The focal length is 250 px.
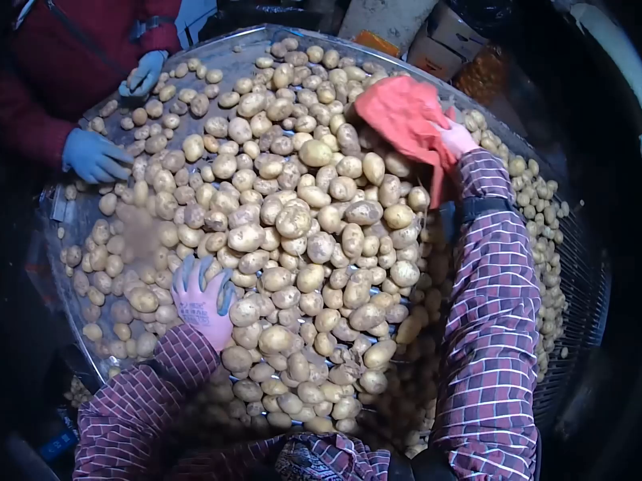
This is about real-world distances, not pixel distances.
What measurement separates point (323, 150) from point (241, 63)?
34.7 cm

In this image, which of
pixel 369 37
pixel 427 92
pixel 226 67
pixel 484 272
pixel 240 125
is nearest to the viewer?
pixel 484 272

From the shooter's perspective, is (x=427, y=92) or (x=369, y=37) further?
(x=369, y=37)

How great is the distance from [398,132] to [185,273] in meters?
0.392

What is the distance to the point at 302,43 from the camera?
1.541 ft

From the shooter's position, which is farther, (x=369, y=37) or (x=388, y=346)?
(x=369, y=37)

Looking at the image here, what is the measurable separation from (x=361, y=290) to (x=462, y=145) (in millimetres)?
289

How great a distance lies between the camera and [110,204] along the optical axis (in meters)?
0.369

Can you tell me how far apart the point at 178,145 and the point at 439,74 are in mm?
1440

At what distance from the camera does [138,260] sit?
382mm

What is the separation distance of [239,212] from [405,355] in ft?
1.266

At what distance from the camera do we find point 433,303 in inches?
16.66

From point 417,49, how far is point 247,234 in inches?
58.30

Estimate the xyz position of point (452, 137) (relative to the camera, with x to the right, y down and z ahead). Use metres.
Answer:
(0.215, -0.164, 0.333)

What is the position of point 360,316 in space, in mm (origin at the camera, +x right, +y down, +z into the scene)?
(64, 121, 378)

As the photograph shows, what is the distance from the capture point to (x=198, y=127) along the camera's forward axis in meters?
0.444

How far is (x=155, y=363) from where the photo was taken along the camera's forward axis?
27.0 cm

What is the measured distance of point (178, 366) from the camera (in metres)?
0.274

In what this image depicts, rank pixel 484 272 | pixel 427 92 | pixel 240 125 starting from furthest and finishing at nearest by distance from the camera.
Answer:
pixel 240 125 > pixel 427 92 > pixel 484 272

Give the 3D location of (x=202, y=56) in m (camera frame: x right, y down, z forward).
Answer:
(-0.288, -0.458, 0.433)

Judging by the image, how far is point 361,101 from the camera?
1.142 feet

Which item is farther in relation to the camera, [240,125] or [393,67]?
[393,67]

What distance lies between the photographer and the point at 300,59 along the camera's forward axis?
0.450 m
